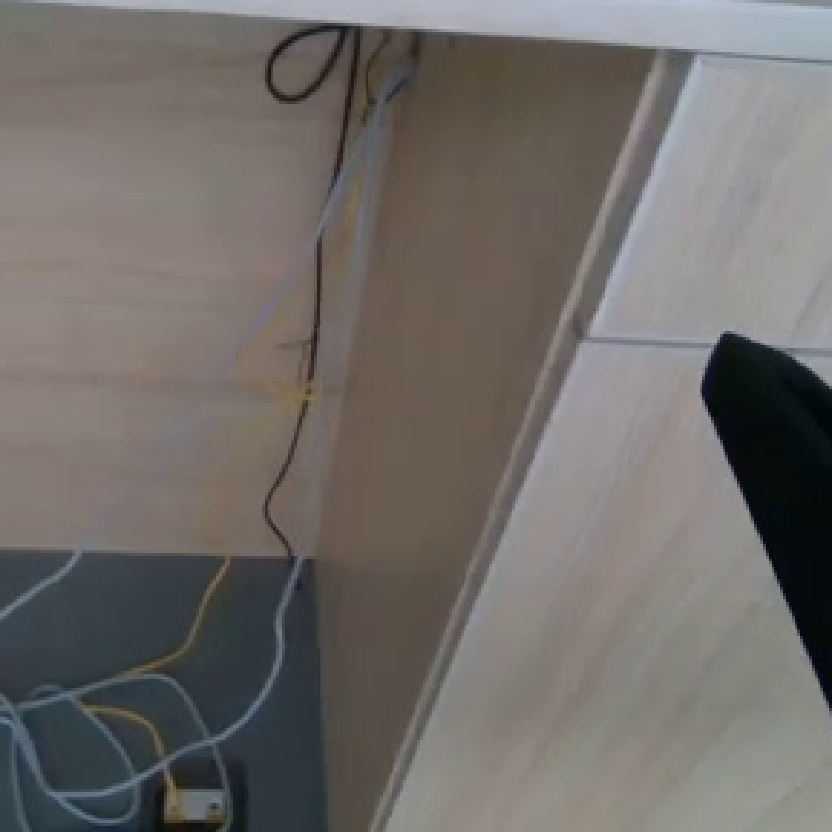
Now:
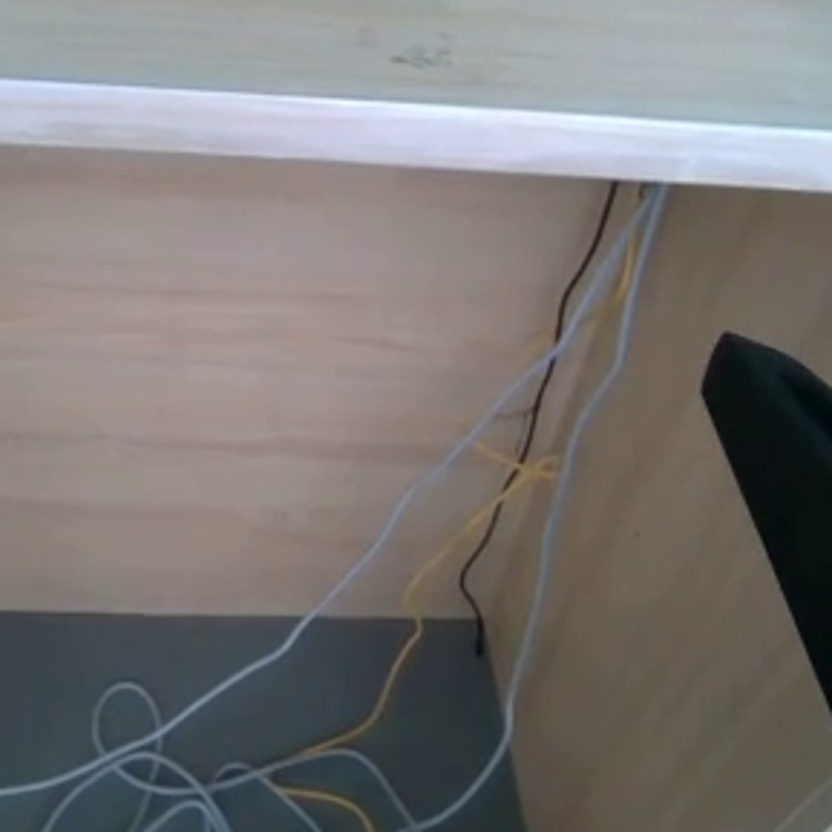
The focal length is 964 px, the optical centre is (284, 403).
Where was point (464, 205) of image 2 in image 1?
[203, 136]
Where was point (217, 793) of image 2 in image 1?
[26, 711]
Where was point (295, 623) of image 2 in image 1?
[123, 557]
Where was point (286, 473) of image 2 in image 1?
[88, 405]
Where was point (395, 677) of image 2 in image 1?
[213, 609]
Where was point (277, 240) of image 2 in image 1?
[31, 169]
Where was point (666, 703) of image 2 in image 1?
[374, 605]
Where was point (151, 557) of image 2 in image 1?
out of view
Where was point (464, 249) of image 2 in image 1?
[212, 179]
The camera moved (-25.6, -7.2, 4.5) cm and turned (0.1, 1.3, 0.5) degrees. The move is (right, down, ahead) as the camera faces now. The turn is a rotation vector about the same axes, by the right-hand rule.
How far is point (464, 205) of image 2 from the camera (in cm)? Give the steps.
Same point in image 1: (203, 136)
Lens distortion: small
With the camera's turn undone = (203, 136) rotated by (-0.1, -1.3, -0.5) degrees = (179, 138)
Parallax in x = 179 − 464 = -285 px
Pixels from centre = 179 − 284 = -105 px
Depth = (focal length × move right − pixels from centre × move ahead) ÷ parallax = (964 × (-25.6) − (-105) × 4.5) ÷ (-285) = (-24678.4 − (-472.5)) ÷ (-285) = -24205.9 ÷ (-285) = 84.9 cm
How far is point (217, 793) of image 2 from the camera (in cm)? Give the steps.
Same point in image 1: (26, 711)
Lens distortion: small
With the camera's turn undone = (26, 711) rotated by (-0.1, -1.3, -0.5) degrees = (5, 717)
Parallax in x = 5 − 217 = -212 px
Pixels from centre = 5 − 284 = -279 px
Depth = (focal length × move right − pixels from centre × move ahead) ÷ parallax = (964 × (-25.6) − (-279) × 4.5) ÷ (-212) = (-24678.4 − (-1255.5)) ÷ (-212) = -23422.9 ÷ (-212) = 110.5 cm
